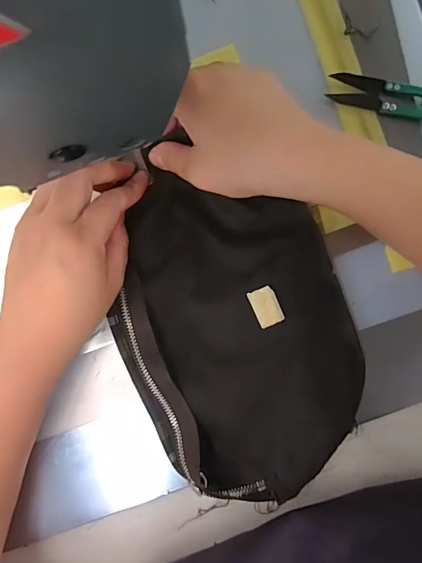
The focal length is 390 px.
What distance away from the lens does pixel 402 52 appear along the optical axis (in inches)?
10.89

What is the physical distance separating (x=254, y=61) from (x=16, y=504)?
368 mm

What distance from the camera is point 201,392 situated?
11.12 inches

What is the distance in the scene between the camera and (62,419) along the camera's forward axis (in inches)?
11.53

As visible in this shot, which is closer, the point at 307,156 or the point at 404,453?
the point at 307,156

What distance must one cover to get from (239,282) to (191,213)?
0.059 meters

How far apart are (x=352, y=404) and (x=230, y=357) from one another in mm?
94

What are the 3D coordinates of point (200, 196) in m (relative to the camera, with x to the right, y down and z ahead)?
(-0.007, -0.059, 0.274)

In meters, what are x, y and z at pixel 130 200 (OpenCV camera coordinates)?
(-0.053, -0.053, 0.261)

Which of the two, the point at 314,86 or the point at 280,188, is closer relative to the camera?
the point at 280,188

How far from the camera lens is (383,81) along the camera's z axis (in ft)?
0.899

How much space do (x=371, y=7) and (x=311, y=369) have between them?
0.839 feet

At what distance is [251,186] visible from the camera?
0.227 meters

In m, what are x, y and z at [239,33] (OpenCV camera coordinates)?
(0.021, -0.177, 0.286)

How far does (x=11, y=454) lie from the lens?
254 mm

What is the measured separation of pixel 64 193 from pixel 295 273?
0.516ft

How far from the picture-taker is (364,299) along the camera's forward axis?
0.923 feet

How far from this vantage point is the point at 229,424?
11.11 inches

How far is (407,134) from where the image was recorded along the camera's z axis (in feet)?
0.913

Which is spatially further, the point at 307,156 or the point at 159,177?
the point at 159,177

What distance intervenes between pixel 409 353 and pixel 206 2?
32.9 centimetres
